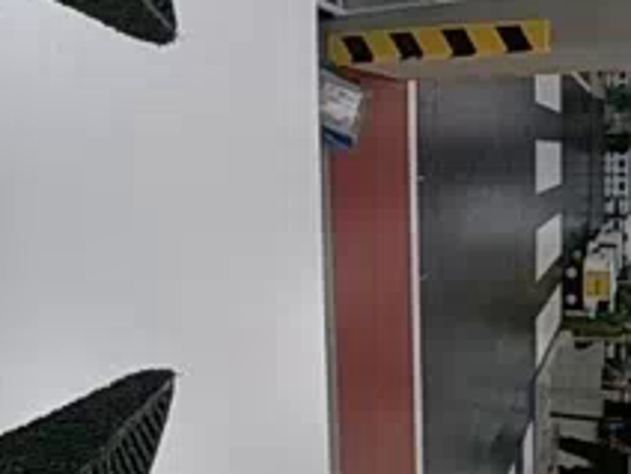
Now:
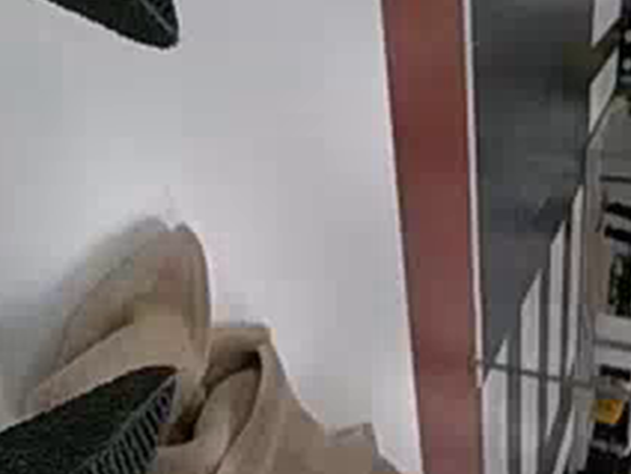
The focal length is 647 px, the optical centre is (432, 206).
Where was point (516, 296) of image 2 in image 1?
out of view
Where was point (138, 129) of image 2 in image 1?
[48, 372]
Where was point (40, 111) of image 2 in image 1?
out of view
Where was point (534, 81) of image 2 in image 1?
[480, 315]
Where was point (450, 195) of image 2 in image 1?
[394, 432]
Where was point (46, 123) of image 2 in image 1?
out of view
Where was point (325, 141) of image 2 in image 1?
[251, 383]
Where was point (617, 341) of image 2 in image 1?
out of view
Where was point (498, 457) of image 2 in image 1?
out of view
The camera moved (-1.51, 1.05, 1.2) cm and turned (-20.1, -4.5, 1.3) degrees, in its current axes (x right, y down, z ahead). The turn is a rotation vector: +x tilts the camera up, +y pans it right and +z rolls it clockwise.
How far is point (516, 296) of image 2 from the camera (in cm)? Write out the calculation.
In image 1: out of view, so can't triangulate
Depth by eye ≈ 479.3 cm
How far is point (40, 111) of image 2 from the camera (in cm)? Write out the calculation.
In image 1: out of view, so can't triangulate
Depth by eye ≈ 32.5 cm
